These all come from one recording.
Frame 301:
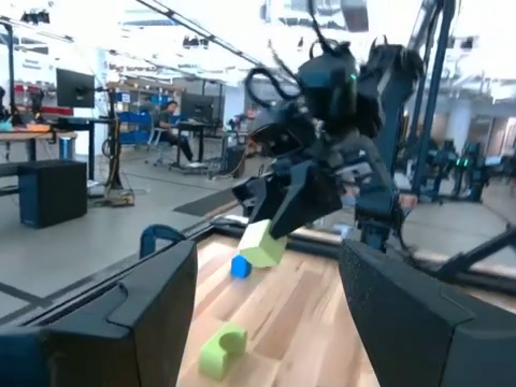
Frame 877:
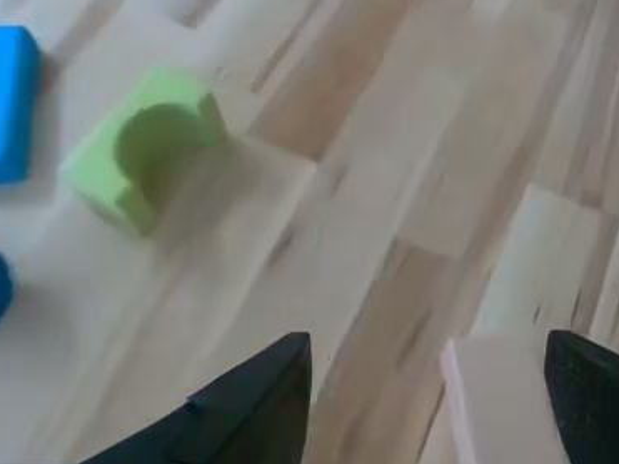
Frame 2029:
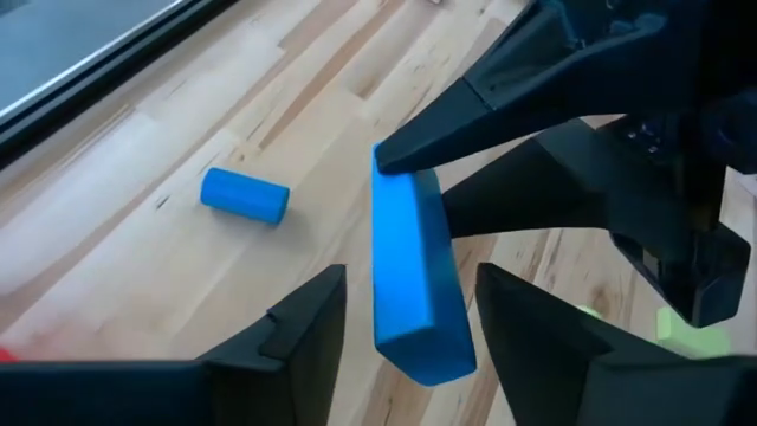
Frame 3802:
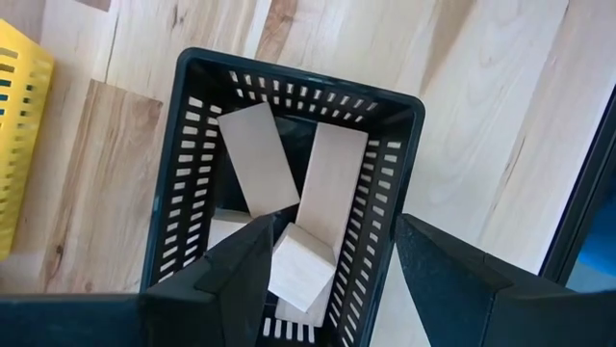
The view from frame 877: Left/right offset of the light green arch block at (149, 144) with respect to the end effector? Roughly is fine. Left 110 mm
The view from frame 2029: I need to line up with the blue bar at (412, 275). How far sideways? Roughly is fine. Left 3 mm
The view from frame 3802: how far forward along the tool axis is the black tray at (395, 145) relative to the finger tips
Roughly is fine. Around 56 mm
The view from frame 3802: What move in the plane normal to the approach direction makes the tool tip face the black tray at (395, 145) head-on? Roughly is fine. Right 32 mm and up 17 mm
